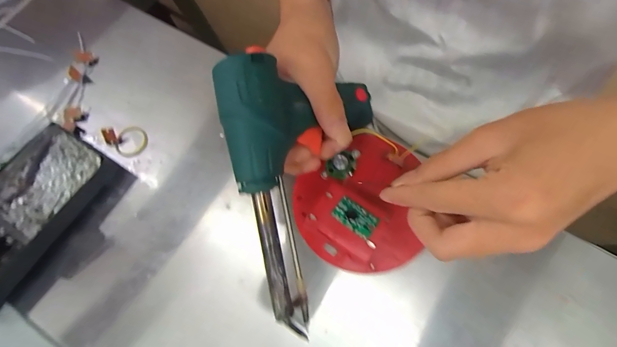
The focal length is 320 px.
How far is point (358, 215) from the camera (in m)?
0.257
